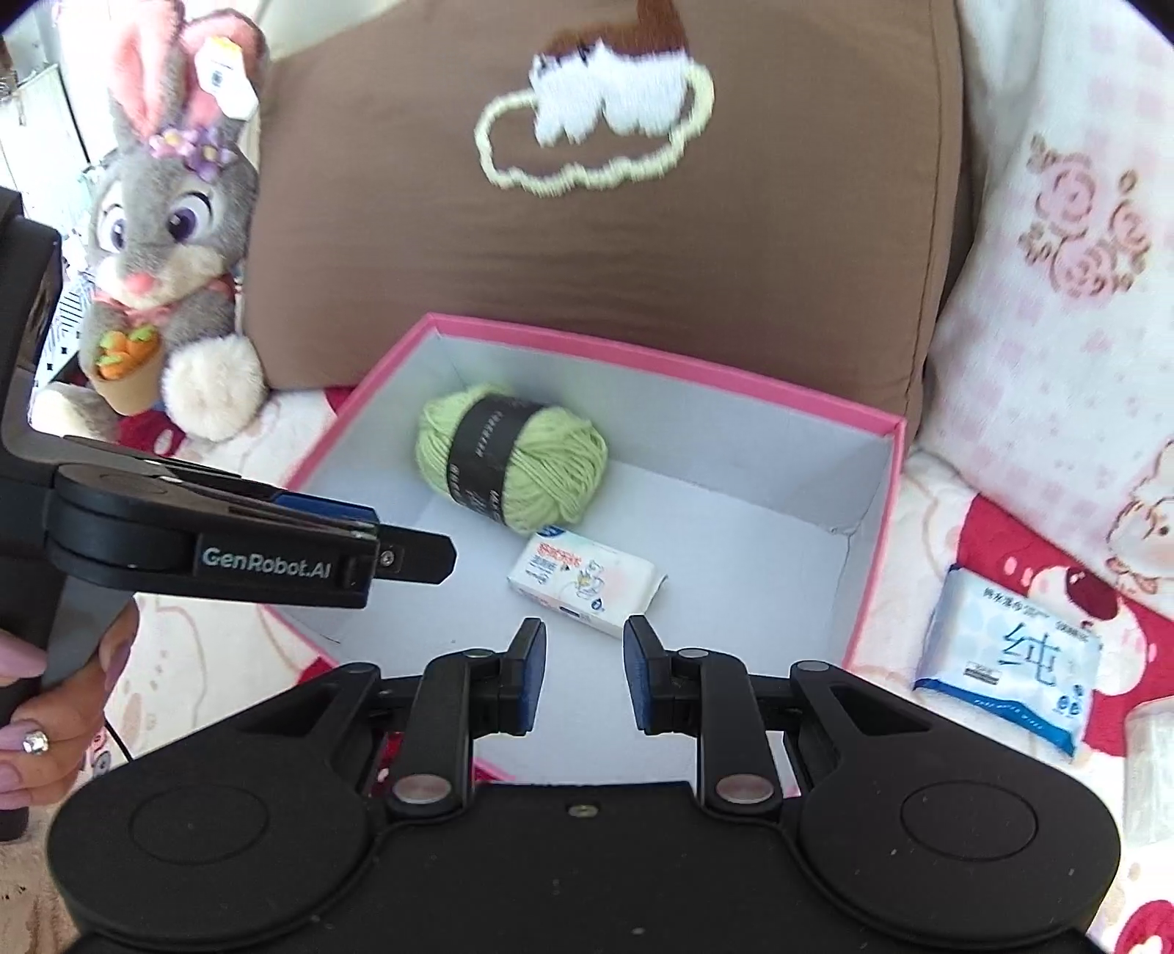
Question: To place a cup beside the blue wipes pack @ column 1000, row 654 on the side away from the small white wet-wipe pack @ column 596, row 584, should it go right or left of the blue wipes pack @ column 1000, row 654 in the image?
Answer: Right.

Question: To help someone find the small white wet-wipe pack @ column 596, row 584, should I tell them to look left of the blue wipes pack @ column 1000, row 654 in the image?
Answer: Yes.

